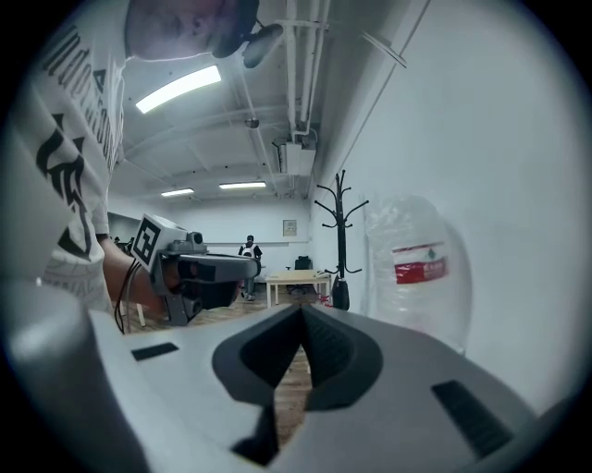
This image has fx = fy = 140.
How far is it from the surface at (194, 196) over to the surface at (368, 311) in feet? About 18.8 feet.
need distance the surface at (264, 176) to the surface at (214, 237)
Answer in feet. About 9.1 feet.
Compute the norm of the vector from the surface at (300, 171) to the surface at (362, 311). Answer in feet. About 9.4 feet.
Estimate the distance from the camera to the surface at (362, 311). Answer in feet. About 3.4 feet.
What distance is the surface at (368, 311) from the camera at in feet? About 3.1 feet.
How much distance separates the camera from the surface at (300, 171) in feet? About 9.7 feet.
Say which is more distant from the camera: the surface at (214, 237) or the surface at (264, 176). The surface at (214, 237).
